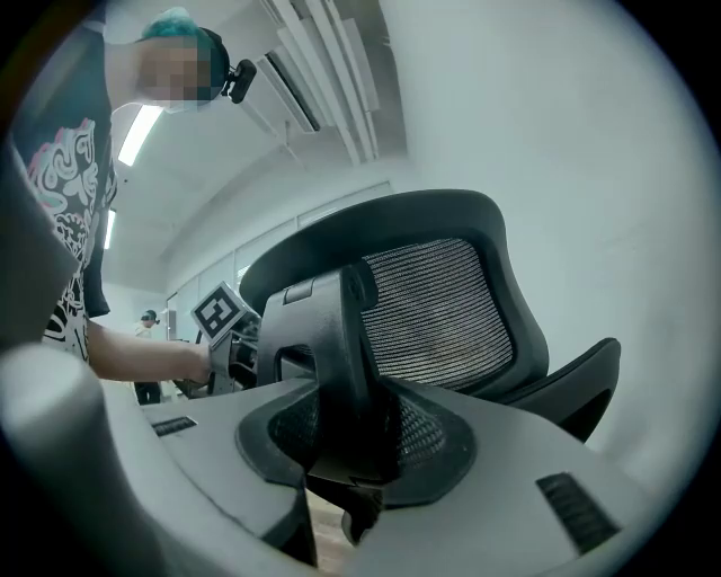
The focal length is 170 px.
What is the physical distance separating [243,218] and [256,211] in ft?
0.825

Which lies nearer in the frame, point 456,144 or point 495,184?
point 495,184

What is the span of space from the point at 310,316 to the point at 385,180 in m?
1.822

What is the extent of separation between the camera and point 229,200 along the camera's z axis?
2208 millimetres

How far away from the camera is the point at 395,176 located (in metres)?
1.520

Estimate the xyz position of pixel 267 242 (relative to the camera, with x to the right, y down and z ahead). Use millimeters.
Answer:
(-1122, -521, 1863)

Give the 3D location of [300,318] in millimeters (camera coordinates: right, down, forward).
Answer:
(-36, 19, 96)

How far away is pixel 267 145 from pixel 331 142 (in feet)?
2.713

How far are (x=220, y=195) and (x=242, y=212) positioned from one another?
32.26 inches

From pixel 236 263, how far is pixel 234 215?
79.6cm

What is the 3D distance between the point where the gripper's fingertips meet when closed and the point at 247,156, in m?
2.791

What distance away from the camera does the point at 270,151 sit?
70.57 inches

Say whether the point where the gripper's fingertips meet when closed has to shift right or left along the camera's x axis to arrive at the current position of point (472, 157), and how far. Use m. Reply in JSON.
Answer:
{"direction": "right", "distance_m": 0.476}

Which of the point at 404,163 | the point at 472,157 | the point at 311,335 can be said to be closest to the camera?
the point at 311,335

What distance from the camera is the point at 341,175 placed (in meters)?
1.698

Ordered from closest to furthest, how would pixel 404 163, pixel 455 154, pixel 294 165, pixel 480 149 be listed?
pixel 480 149 < pixel 455 154 < pixel 404 163 < pixel 294 165

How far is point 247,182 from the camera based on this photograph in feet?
6.906

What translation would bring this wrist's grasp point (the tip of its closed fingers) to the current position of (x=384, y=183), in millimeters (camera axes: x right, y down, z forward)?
(241, -1082, 1435)

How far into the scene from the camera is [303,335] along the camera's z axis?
94 millimetres

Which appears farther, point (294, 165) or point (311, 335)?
point (294, 165)

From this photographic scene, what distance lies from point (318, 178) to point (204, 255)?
227.1 cm

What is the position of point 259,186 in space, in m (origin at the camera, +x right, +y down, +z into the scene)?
(-1.477, -1.454, 2.060)

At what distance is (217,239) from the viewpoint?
2.158 m

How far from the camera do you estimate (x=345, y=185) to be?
1.665 metres

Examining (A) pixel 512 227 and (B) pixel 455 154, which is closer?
(A) pixel 512 227

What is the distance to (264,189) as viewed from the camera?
79.41 inches
